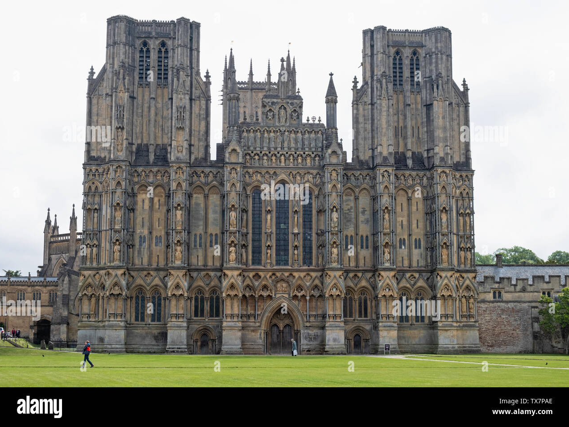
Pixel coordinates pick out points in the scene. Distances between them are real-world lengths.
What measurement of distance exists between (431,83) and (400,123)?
4994mm

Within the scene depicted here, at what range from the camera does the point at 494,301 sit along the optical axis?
70.9 metres

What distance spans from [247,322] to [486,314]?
23.5 metres

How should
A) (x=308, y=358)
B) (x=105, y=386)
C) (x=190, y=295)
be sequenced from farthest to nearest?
1. (x=190, y=295)
2. (x=308, y=358)
3. (x=105, y=386)

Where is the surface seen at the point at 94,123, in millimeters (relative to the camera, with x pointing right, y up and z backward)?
(-18336, 8693, -69881)

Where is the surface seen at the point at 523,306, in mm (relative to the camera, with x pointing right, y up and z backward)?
(23475, -9149, -71055)

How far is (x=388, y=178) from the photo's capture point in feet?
225

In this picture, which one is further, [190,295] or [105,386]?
[190,295]

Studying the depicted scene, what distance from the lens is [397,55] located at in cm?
7412

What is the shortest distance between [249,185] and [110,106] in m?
15.3

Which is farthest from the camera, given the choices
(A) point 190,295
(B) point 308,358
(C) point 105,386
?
(A) point 190,295

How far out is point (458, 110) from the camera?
72.8 m

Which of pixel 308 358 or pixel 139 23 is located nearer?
pixel 308 358

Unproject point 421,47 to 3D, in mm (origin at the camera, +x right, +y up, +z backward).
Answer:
(14073, 16974, -73996)

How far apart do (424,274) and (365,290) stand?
19.5ft

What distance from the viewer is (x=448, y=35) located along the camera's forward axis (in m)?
73.4

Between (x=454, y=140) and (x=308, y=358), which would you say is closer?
(x=308, y=358)

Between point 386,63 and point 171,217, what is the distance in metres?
26.6

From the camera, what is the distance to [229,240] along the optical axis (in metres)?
65.9

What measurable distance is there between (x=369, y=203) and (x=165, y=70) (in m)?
24.1

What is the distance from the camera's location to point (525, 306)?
233ft

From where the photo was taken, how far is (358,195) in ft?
229

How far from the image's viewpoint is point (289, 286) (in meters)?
67.6
